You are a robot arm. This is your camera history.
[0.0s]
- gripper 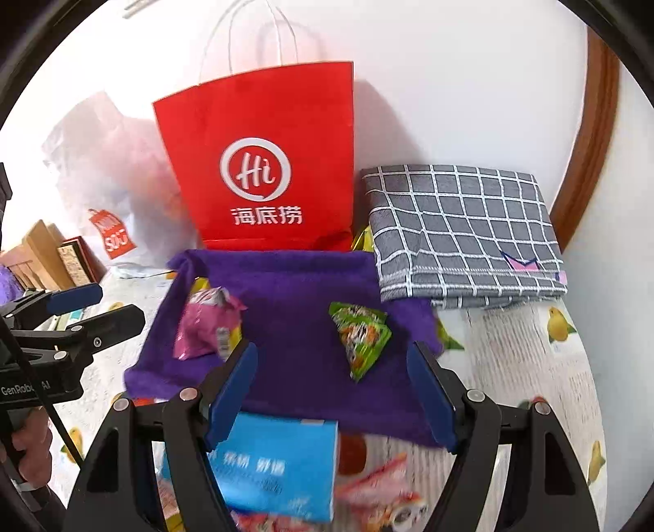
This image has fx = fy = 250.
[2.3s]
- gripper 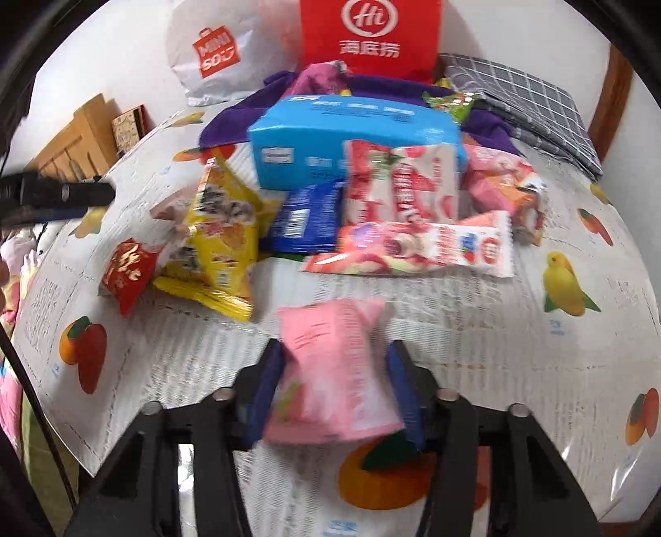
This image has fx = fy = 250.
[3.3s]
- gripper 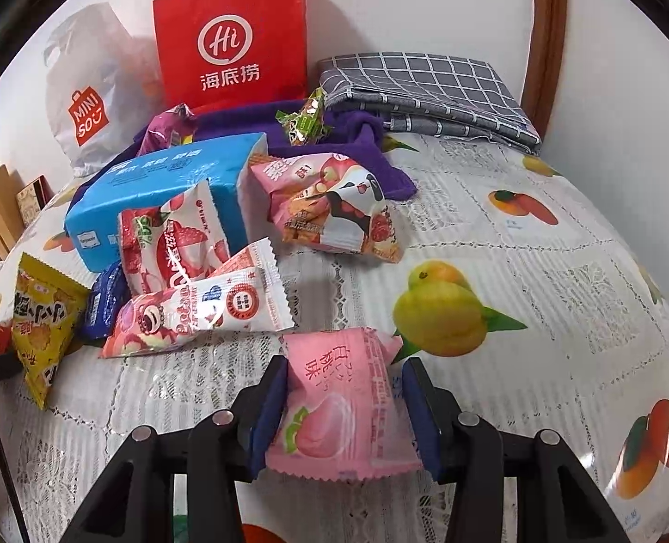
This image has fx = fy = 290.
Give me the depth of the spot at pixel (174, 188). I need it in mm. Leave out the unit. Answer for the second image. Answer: 203
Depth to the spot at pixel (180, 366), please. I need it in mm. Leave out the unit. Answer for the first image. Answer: 253
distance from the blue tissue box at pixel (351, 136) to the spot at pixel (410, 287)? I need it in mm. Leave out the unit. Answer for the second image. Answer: 102
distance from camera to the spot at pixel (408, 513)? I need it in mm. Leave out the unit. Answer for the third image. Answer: 75
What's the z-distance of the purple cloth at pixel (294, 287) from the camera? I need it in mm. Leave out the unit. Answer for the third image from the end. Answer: 335
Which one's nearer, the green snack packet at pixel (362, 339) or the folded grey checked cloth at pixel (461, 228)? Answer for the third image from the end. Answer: green snack packet
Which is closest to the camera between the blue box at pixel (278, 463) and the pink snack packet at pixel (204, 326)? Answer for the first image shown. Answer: blue box
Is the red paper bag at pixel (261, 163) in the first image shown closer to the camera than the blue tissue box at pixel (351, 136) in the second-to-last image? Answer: No.
